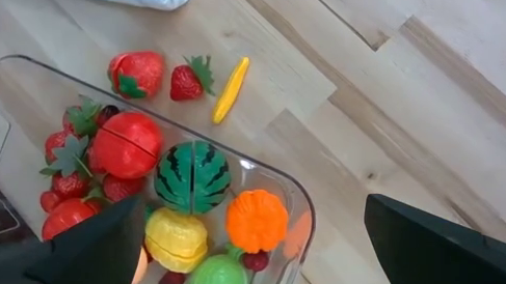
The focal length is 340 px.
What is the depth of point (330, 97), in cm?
29.8
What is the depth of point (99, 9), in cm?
34.2
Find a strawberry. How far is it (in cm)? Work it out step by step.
Pixel: (191, 80)
Opposite edges: (171, 81), (211, 75)
Apparent size = sqrt((211 - 171)^2 + (81 - 75)^2) = 40 px
Physical size ≈ 3.6 cm
Distance from the camera = focal length * physical size / apparent size = 340 * 3.6 / 40 = 30.6 cm
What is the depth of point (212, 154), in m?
0.266
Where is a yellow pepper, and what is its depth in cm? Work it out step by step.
Pixel: (231, 90)
Opposite edges: (215, 122), (247, 57)
Apparent size = sqrt((247 - 215)^2 + (122 - 57)^2) = 72 px
Physical size ≈ 6.6 cm
Distance from the camera = focal length * physical size / apparent size = 340 * 6.6 / 72 = 31.2 cm
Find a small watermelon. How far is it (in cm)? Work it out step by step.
Pixel: (191, 178)
Opposite edges: (155, 177), (230, 177)
Apparent size = 230 - 155 = 75 px
Physical size ≈ 5.8 cm
Distance from the camera = focal length * physical size / apparent size = 340 * 5.8 / 75 = 26.3 cm
